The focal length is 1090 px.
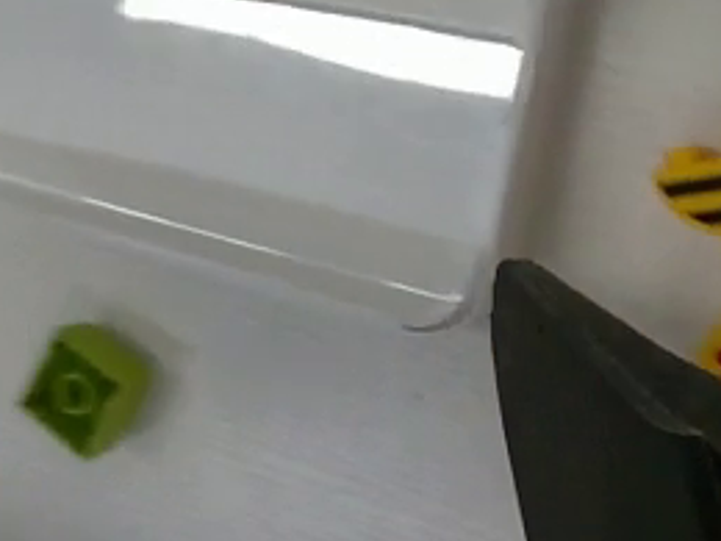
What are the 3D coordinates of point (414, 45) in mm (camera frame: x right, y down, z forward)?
(16, -67, 320)

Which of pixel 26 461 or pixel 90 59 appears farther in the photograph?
pixel 26 461

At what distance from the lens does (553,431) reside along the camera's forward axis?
120mm

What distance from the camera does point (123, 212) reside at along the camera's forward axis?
361 mm

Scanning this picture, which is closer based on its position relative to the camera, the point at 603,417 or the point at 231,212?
the point at 603,417

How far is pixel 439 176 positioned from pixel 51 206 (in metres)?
0.138

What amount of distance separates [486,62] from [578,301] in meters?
0.202

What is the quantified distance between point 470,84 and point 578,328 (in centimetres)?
21.0

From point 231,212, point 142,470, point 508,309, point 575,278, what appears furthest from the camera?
point 142,470

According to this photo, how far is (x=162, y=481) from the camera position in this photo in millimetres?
371

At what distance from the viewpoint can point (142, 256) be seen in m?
0.363

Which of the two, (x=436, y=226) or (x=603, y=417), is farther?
(x=436, y=226)

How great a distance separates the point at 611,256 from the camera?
12.28 inches

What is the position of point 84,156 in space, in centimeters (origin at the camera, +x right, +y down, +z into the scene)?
(-9.4, -3.9, 36.3)

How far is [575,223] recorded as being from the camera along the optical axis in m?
0.314

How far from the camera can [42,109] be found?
36.7 centimetres

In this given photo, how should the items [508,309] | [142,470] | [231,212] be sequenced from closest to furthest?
[508,309]
[231,212]
[142,470]

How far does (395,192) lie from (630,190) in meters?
0.068

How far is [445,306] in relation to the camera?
1.070ft

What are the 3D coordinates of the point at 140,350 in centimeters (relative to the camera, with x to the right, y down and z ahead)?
(-7.4, 2.7, 36.8)

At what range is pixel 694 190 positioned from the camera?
0.274 m

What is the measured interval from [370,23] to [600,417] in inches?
9.44

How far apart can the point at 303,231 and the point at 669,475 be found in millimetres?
259
